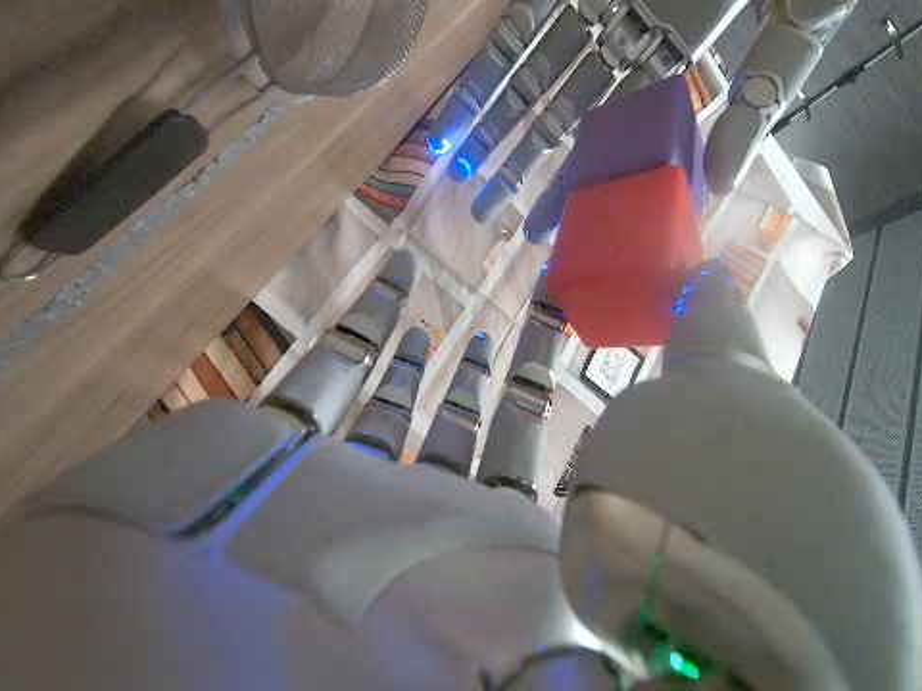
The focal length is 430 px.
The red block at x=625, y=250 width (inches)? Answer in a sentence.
Edge to edge, the red block at x=625, y=250 spans 1.8 in.
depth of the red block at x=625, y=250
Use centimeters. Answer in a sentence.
Relative to the camera, the red block at x=625, y=250 sits at a depth of 12.6 cm.
